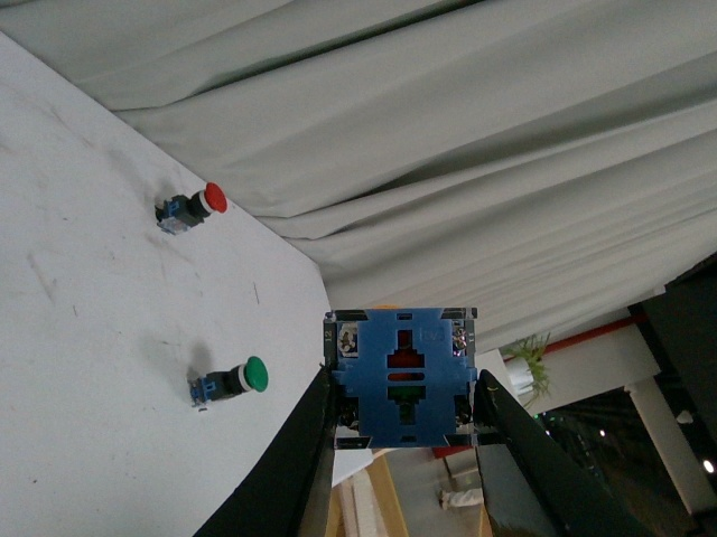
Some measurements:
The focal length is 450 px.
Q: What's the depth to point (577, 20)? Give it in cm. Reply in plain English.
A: The depth at point (577, 20) is 53.9 centimeters.
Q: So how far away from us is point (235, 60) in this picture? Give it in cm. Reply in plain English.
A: Point (235, 60) appears at a camera distance of 45.8 centimeters.
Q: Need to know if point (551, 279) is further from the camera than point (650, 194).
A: Yes.
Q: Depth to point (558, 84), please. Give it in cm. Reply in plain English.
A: From the lens, point (558, 84) is about 63.3 centimeters away.
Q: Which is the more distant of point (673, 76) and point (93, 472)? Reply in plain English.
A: Ranking point (673, 76) and point (93, 472) by depth, the farther comes out as point (673, 76).
